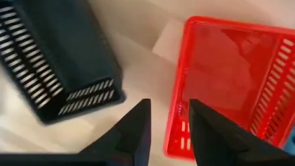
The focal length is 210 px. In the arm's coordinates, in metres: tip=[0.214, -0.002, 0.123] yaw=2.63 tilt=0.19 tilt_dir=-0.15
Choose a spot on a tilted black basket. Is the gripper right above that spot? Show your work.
Tilted black basket: at (40, 38)
Spot straight below the gripper: (182, 39)
Error right in the image ≈ -0.163 m
Error up in the image ≈ -0.008 m
Image right, in the arm's axes = (cos(yaw), sin(yaw)) = (cos(2.63), sin(2.63)) = (-0.872, 0.490)
Image up, in the arm's axes = (-sin(yaw), cos(yaw)) = (-0.490, -0.872)
Move = error right × image right + error up × image up = -0.163 × (-0.872, 0.490) + (-0.008) × (-0.490, -0.872) = (0.146, -0.073) m
New position = tip + move = (0.214, -0.002) + (0.146, -0.073) = (0.360, -0.075) m
Length of the move = √(0.146² + (-0.073)²) = 0.163 m
Lined up (within 0.02 m)? 0.163 ≥ 0.02, so no
